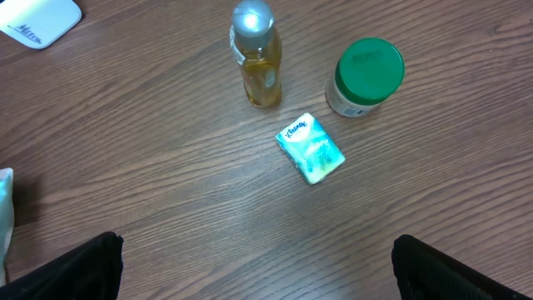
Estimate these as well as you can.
[request] Switching sharp focus from the yellow bottle near <254, 36> to the teal tissue pack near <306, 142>, should the focus distance move nearer or farther?
(A) farther
(B) nearer
[reply] A
[request] Looking at a transparency of this image from its reverse side, is the green-lidded jar to the left or right?
(A) left
(B) right
[reply] A
[request] If this photo were mirrored by mistake, on which side of the green-lidded jar would the yellow bottle near <254, 36> appear, left or right?
(A) right
(B) left
[reply] A
[request] If the gripper moved right, as seen from its wrist camera, would that carry it toward the teal tissue pack?
(A) no
(B) yes
[reply] B
[request] To bring the camera into contact with one of the yellow bottle near <254, 36> or the teal tissue pack, which needs less travel?
(A) the teal tissue pack
(B) the yellow bottle
[reply] B
[request] On a round trip from its current spot to the teal tissue pack and back, does the gripper's return leg head left in the camera view?
(A) yes
(B) no
[reply] A
